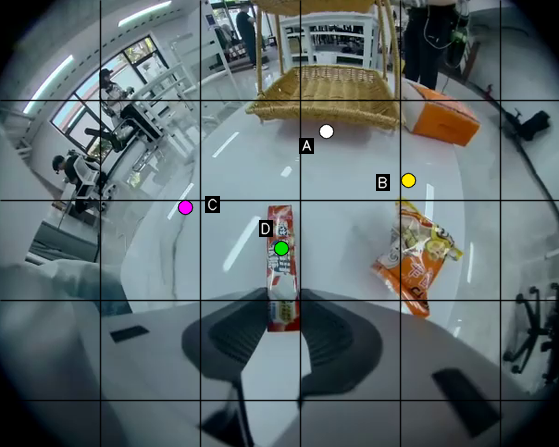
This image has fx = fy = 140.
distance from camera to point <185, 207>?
0.208 m or so.
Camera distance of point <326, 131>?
I'd say 0.198 m.
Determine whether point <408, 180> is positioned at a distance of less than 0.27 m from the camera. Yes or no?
yes
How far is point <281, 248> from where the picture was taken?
That's 0.116 m.
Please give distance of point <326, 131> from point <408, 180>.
Close to 0.145 m.
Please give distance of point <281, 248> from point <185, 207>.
Close to 0.189 m.
